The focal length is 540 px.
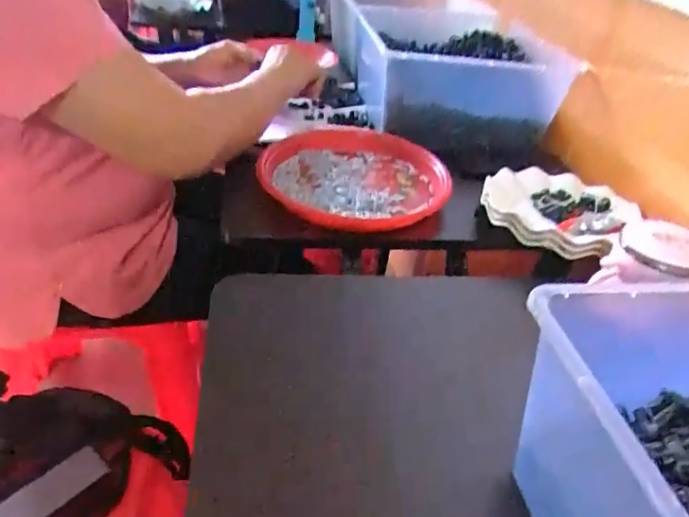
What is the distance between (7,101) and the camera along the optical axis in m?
0.560

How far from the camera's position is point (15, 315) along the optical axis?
0.756 meters

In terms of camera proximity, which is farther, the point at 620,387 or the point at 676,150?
the point at 676,150

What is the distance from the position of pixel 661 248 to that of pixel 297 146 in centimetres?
48.7

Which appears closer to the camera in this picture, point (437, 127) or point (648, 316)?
point (648, 316)

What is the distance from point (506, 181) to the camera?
2.326ft

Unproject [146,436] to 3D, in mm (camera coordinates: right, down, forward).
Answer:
(-252, 225, 686)

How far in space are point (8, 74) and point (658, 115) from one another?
90.5 cm

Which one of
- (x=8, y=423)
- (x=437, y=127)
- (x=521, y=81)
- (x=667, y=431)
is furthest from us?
(x=437, y=127)

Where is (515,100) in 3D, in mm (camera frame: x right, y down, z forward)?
(262, -242, 828)

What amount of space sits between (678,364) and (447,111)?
1.928 feet

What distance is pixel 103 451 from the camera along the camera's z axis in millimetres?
640

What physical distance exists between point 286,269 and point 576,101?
0.514m

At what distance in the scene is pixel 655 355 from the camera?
370 millimetres

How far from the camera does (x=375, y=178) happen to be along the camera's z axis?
74.6 cm

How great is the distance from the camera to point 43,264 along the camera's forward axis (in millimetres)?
757

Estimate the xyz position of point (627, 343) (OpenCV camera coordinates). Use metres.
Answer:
(0.187, 0.056, 0.357)

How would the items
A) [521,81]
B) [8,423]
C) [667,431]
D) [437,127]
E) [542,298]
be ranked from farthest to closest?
1. [437,127]
2. [521,81]
3. [8,423]
4. [667,431]
5. [542,298]

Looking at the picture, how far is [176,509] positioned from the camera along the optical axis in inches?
28.30

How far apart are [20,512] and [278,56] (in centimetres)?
77.3

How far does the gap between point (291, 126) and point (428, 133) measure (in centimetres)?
24.0

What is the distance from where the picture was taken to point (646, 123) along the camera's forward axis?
88.2cm

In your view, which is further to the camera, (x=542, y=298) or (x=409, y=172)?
(x=409, y=172)
